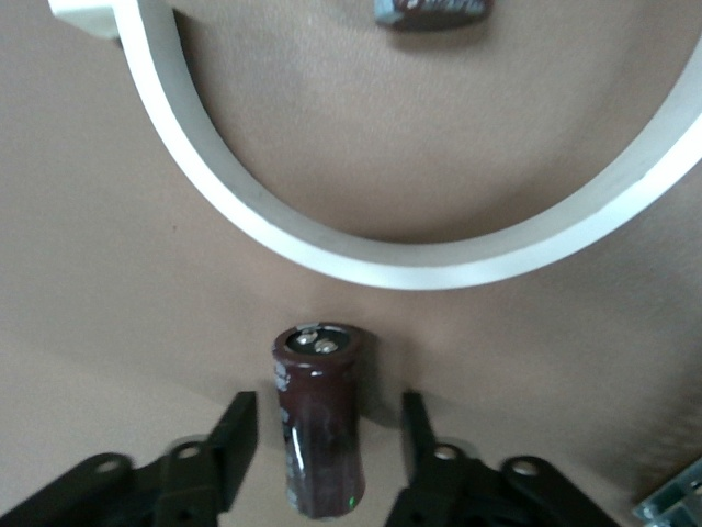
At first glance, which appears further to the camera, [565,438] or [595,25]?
[565,438]

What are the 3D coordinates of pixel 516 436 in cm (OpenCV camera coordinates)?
(5.9, 6.1, 15.4)

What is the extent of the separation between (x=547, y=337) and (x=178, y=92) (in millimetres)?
138

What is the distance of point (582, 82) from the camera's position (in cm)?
11.8

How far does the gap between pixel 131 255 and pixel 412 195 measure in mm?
106

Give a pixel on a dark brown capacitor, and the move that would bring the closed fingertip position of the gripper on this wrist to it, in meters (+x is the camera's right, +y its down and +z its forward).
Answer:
(318, 423), offset (-0.001, -0.013, -0.030)

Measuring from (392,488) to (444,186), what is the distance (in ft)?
0.393

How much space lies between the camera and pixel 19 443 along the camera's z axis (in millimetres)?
195

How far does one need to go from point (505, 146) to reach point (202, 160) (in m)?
0.088

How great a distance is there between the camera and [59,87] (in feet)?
0.470

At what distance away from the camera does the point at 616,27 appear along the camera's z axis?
11.3cm

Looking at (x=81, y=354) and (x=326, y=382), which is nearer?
(x=326, y=382)

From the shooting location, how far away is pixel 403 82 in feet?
0.415

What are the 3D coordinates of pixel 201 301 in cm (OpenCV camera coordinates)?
(-5.7, 1.2, 15.8)

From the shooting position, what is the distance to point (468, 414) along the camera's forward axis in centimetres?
15.4

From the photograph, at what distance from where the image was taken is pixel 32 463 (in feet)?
0.648

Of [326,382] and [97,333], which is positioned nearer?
[326,382]

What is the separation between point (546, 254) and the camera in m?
0.112
